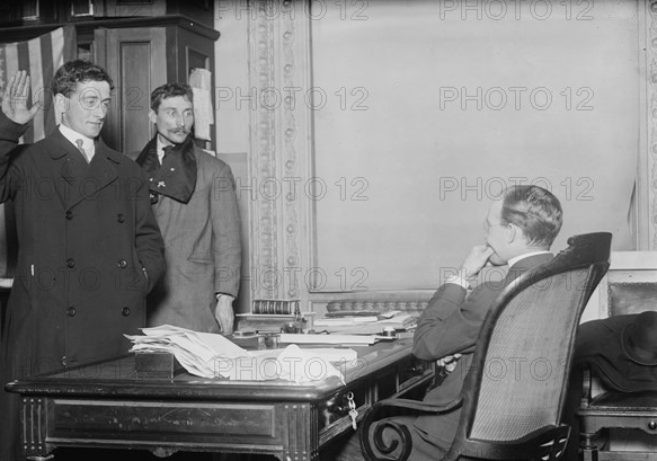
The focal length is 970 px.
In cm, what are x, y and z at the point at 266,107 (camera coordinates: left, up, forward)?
(39, 77, 603)

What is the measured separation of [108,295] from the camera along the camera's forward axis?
3939 millimetres

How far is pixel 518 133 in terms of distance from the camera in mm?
5736

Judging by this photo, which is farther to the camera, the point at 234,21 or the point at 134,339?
the point at 234,21

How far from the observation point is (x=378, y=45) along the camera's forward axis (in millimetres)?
5975

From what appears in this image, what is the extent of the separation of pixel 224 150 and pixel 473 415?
3.64 m

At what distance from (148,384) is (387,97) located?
3.57 m

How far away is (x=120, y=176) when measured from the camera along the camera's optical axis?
13.6 ft

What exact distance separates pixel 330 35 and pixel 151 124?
1.26 m

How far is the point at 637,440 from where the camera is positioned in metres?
4.54

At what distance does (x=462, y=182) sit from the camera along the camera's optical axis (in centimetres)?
581

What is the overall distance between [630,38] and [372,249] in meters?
1.95

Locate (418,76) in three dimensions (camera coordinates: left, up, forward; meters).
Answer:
(-0.55, 0.94, 5.90)

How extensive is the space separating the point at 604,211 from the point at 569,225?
0.21 m

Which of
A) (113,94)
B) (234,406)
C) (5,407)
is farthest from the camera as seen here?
(113,94)

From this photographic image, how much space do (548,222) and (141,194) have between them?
1.93 meters

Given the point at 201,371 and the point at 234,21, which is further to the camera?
the point at 234,21

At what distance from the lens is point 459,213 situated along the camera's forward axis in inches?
230

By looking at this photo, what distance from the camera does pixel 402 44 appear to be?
19.5 ft

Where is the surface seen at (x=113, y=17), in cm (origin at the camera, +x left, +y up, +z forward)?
(132, 131, 593)

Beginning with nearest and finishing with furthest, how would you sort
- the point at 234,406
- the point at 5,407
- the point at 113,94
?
the point at 234,406
the point at 5,407
the point at 113,94

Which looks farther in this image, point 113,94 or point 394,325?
point 113,94

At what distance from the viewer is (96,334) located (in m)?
3.90
